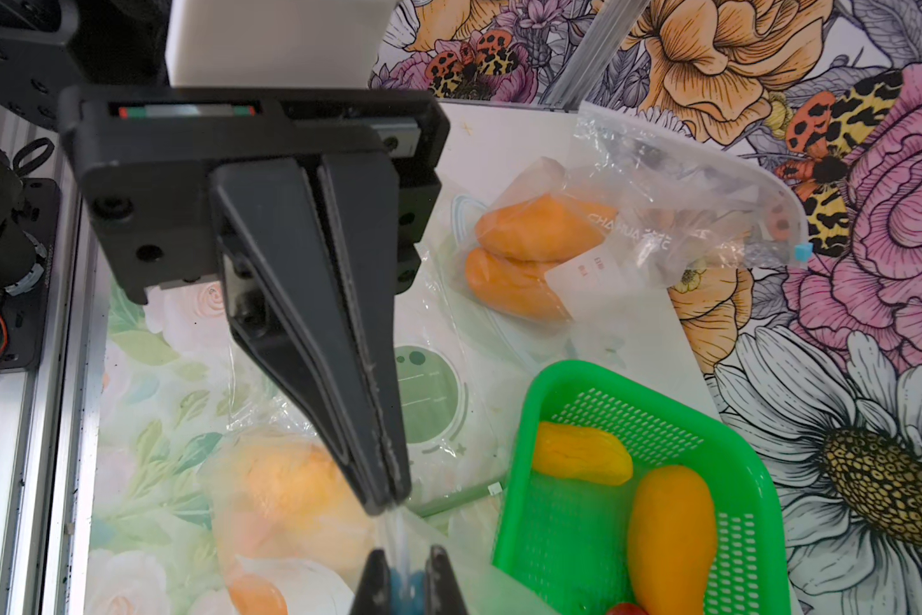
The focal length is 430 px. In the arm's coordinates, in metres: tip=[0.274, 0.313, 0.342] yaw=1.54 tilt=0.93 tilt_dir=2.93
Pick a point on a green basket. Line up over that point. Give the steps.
Green basket: at (563, 529)
Where the gripper would land: (320, 546)
Offset right in the image: about 0.243 m
Offset up in the image: about 0.015 m
Image right, in the arm's axes = (cos(yaw), sin(yaw)) = (cos(1.54), sin(1.54)) = (0.031, 1.000)
Image up, in the arm's axes = (-sin(yaw), cos(yaw)) = (-1.000, 0.031)
Move = offset right * image right + offset up * image up = 0.243 * (0.031, 1.000) + 0.015 * (-1.000, 0.031) = (-0.007, 0.243) m
New position = tip + move = (0.274, 0.313) + (-0.007, 0.243) = (0.267, 0.556) m
Distance to move = sqrt((-0.007)^2 + 0.243^2) = 0.243 m
Lined up already (within 0.02 m)? 0.243 >= 0.02, so no
